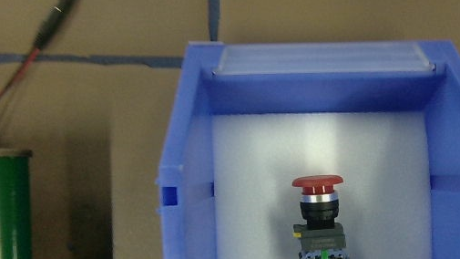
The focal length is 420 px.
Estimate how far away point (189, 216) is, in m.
0.24
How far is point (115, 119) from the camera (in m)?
0.36
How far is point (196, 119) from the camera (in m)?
0.27
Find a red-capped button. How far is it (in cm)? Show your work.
Position in the image: (320, 184)
Edges: (292, 185), (334, 185)
Apparent size = 334 - 292 = 42 px
Physical size ≈ 3.1 cm
Distance = focal length * physical size / apparent size = 420 * 3.1 / 42 = 31.0 cm
